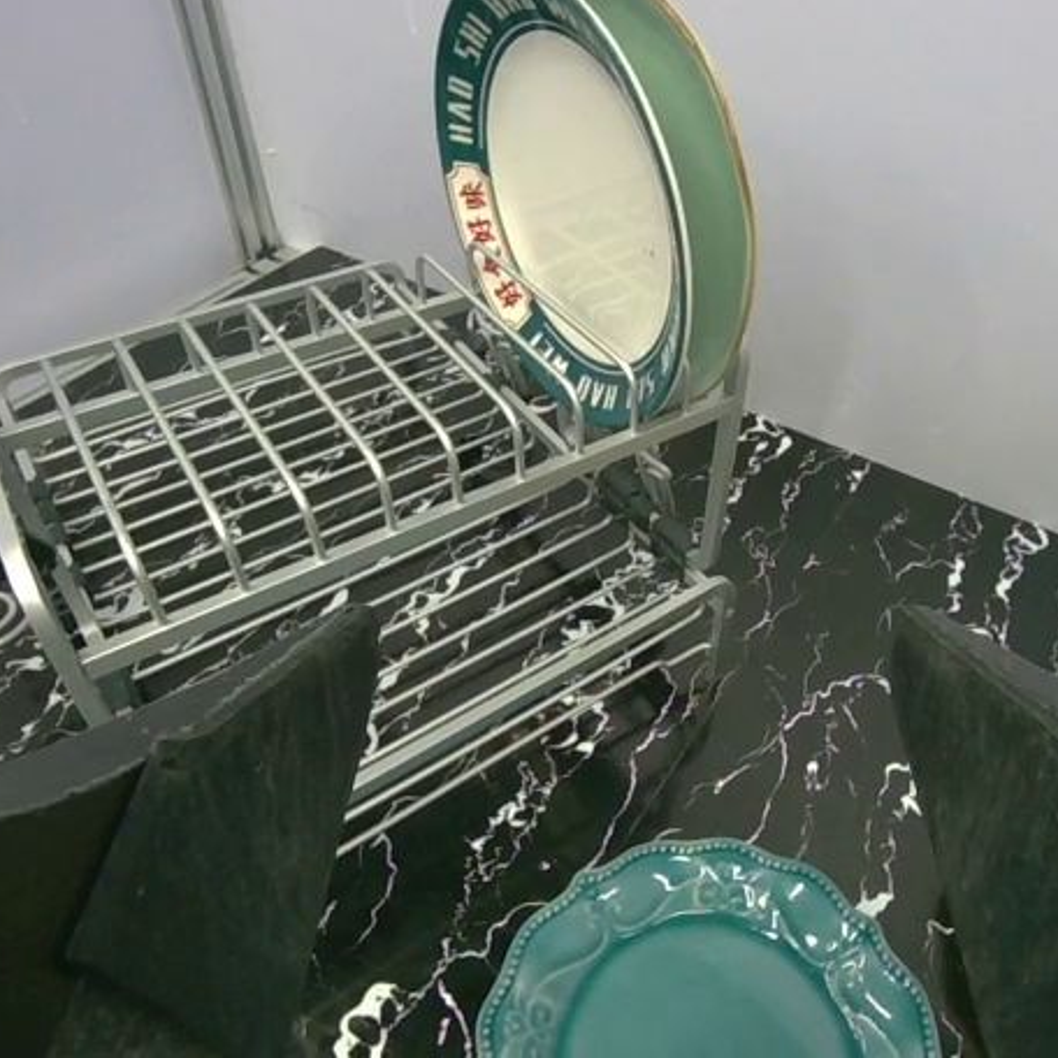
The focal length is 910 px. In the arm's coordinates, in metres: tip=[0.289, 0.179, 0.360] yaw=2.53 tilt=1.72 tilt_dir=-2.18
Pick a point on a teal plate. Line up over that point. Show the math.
Teal plate: at (690, 947)
Spot straight below the gripper: below the picture
Error right in the picture ≈ 0.042 m
Error up in the picture ≈ 0.088 m
Picture right, in the arm's axes = (cos(yaw), sin(yaw)) = (cos(2.53), sin(2.53)) = (-0.819, 0.574)
Picture up, in the arm's axes = (-sin(yaw), cos(yaw)) = (-0.574, -0.819)
Move = error right · picture right + error up · picture up = 0.042 · (-0.819, 0.574) + 0.088 · (-0.574, -0.819) = (-0.085, -0.048) m
Target = tip + move = (0.289, 0.179) + (-0.085, -0.048) = (0.204, 0.131) m
Length of the move = √((-0.085)² + (-0.048)²) = 0.098 m
Lined up to begin with (within 0.02 m)? 0.098 ≥ 0.02, so no
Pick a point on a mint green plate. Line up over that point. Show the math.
Mint green plate: at (660, 42)
Spot straight below the gripper: below the picture
Error right in the picture ≈ 0.009 m
Error up in the picture ≈ 0.262 m
Picture right, in the arm's axes = (cos(yaw), sin(yaw)) = (cos(2.53), sin(2.53)) = (-0.819, 0.574)
Picture up, in the arm's axes = (-sin(yaw), cos(yaw)) = (-0.574, -0.819)
Move = error right · picture right + error up · picture up = 0.009 · (-0.819, 0.574) + 0.262 · (-0.574, -0.819) = (-0.158, -0.209) m
Target = tip + move = (0.289, 0.179) + (-0.158, -0.209) = (0.131, -0.030) m
Length of the move = √((-0.158)² + (-0.209)²) = 0.262 m
Lined up to begin with (within 0.02 m)? 0.262 ≥ 0.02, so no
